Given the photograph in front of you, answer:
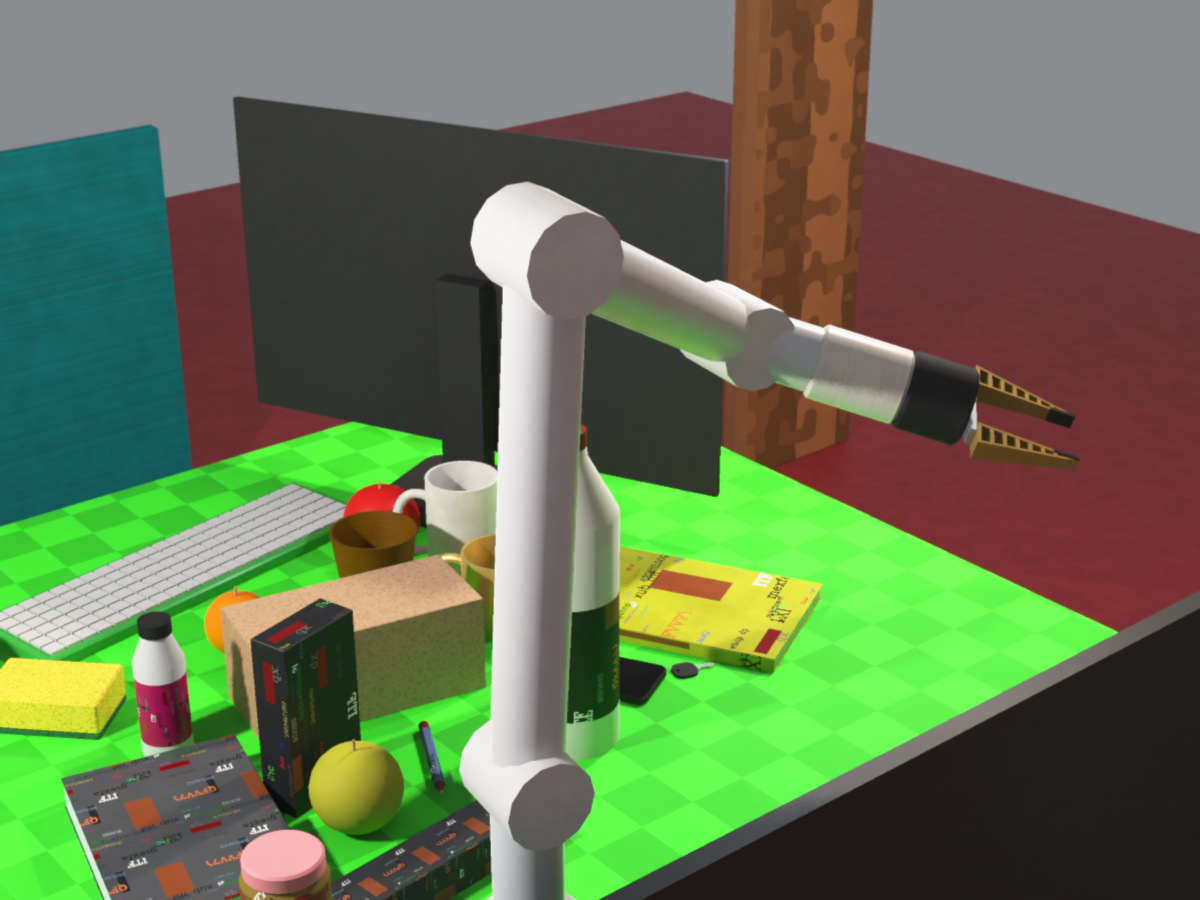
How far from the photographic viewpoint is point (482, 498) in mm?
1990

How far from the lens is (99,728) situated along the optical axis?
69.05 inches

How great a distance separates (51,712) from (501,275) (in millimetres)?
763

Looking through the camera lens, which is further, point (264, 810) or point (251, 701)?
point (251, 701)

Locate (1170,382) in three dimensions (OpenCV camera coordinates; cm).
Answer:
(151.0, -17.9, 500.6)

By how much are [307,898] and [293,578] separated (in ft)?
2.379

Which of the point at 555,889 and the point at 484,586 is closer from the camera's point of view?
the point at 555,889

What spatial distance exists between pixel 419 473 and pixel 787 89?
213.8 centimetres

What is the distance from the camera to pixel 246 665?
1741 mm

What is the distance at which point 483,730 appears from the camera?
141.6 cm

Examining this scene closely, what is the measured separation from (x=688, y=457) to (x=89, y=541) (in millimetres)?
680

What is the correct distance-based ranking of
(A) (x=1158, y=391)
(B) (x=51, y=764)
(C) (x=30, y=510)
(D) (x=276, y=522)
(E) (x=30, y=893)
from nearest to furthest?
(E) (x=30, y=893) → (B) (x=51, y=764) → (D) (x=276, y=522) → (C) (x=30, y=510) → (A) (x=1158, y=391)

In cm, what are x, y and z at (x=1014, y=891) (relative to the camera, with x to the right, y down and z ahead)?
(37.1, 39.6, 169.5)

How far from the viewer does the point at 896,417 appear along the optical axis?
5.162 ft

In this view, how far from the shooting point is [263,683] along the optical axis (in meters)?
1.604

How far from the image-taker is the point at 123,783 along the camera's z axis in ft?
5.384

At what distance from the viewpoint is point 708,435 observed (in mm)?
2035
